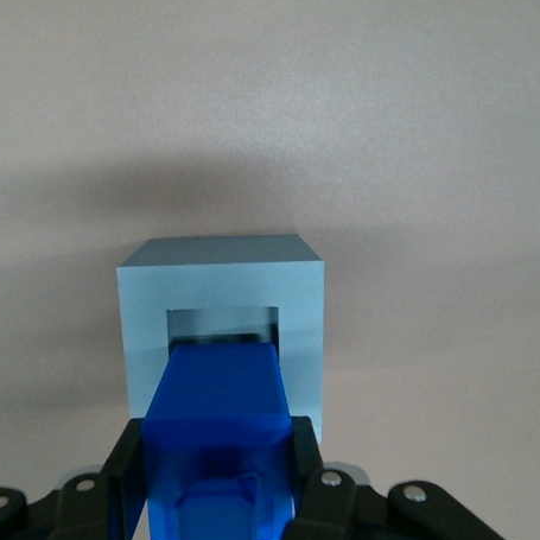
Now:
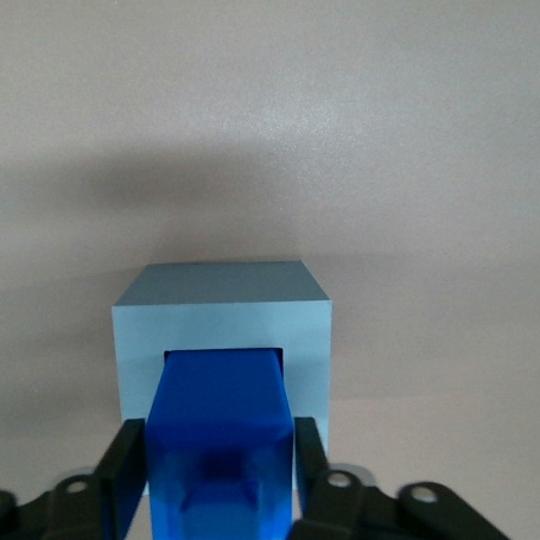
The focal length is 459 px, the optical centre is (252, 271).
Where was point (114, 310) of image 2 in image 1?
[120, 272]
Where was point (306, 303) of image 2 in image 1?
[300, 264]
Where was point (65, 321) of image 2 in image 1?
[71, 294]
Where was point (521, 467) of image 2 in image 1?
[513, 436]
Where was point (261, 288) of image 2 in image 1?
[258, 255]
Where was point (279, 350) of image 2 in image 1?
[274, 313]
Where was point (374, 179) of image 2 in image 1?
[367, 155]
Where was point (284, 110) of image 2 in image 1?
[279, 89]
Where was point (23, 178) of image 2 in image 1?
[29, 156]
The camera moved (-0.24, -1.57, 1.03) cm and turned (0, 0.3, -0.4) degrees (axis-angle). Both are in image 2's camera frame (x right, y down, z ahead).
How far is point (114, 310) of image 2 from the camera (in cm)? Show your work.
Match in image 1: (120, 272)
Lens distortion: small
Corrected for the turn = (120, 272) rotated by (0, -0.3, 0.4) degrees = (117, 271)
Parallax in y = 271 - 310 = -39 px
Pixels from centre = 271 - 271 = 0 px
Depth = (focal length * move down - pixels from centre * move ahead) / parallax = (459 * (-1.57) - 0 * 1.03) / (-39) = (-720.63 - 0) / (-39) = -720.63 / (-39) = 18.5 cm
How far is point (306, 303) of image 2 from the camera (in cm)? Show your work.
Match in image 1: (300, 264)
Lens distortion: small
Corrected for the turn = (300, 264) rotated by (0, -0.3, 0.4) degrees = (298, 264)
Parallax in y = 264 - 303 = -39 px
Pixels from centre = 264 - 271 = -7 px
Depth = (focal length * move down - pixels from centre * move ahead) / parallax = (459 * (-1.57) - (-7) * 1.03) / (-39) = (-720.63 - (-7.21)) / (-39) = -713.42 / (-39) = 18.3 cm
